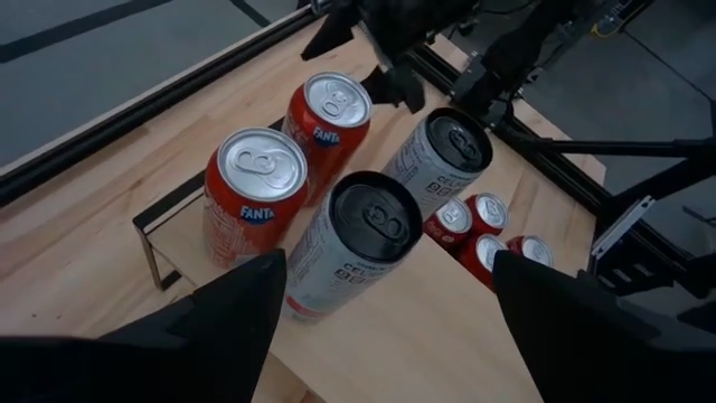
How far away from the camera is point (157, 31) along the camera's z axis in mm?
1579

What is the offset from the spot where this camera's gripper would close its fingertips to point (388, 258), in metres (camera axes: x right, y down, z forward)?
(0.005, 0.008, 0.077)

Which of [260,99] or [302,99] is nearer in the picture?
[302,99]

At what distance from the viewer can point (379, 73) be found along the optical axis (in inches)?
15.39

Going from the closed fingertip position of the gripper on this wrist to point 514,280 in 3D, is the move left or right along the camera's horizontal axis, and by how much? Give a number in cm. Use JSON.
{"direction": "right", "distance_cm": 3.0}

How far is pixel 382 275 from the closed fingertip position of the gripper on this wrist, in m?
0.093

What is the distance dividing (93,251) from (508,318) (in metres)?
0.450

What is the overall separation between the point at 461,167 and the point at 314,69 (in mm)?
501

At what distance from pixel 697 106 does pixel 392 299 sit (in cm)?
469.3

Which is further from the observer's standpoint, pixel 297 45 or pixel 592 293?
pixel 297 45

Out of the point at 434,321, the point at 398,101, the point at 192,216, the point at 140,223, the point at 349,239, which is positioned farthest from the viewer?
the point at 398,101

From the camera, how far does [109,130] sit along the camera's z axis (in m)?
0.453

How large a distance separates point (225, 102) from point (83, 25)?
1405 mm

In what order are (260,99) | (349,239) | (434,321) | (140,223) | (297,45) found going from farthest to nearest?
(297,45) → (260,99) → (434,321) → (140,223) → (349,239)

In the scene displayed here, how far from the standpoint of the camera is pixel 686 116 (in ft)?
10.901

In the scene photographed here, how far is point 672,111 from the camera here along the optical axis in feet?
10.733

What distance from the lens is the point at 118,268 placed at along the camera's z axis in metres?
0.398

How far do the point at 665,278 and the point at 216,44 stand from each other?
184.1cm

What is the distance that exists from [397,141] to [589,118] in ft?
8.633

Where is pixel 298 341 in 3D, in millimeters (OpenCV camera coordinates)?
(-52, 114, 300)

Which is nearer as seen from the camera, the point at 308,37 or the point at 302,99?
the point at 302,99

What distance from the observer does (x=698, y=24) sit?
4.390 m

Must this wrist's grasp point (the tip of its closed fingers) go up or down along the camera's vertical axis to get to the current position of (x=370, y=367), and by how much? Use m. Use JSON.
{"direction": "down", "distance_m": 0.122}

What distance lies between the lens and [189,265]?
29.3 centimetres

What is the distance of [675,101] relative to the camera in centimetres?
339.4

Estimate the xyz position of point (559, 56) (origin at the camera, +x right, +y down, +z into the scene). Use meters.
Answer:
(1.606, -1.191, 2.887)

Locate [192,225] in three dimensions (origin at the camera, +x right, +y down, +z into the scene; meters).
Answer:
(-0.143, 0.018, 0.308)
